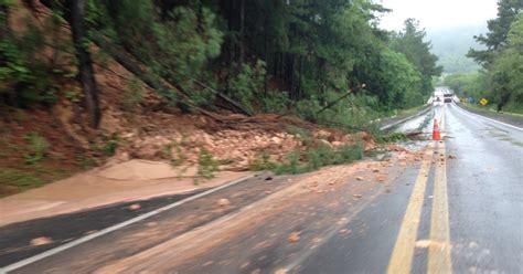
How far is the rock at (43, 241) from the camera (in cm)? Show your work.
Opposite edges: (29, 243), (52, 239)
True size ≈ 27.3 cm
Size in pixels = √((52 − 29)² + (243 − 239)²) = 23 px
Focal length ≈ 440 px
Distance = focal length × true size / size in pixels = 440 × 27.3 / 23 = 522.3 cm
